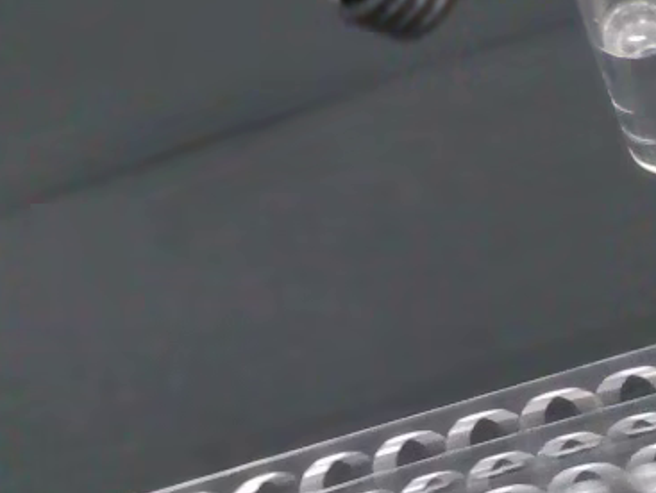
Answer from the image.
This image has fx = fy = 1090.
greater camera distance (the surface at (458, 374), the black cloth @ (70, 193)) ... the black cloth @ (70, 193)
greater camera distance (the surface at (247, 61), the surface at (621, 347)) ... the surface at (247, 61)
greater camera distance (the surface at (542, 52), the surface at (381, 401)) ... the surface at (542, 52)
greater camera distance (the surface at (260, 145), the surface at (572, 345)) ... the surface at (260, 145)
the surface at (621, 347) ↔ the black cloth @ (70, 193) distance ... 27.1 cm
spatial distance the surface at (458, 374) to the surface at (247, 61) ... 20.9 cm
dist the surface at (260, 145) to the surface at (572, 345) ... 18.1 cm
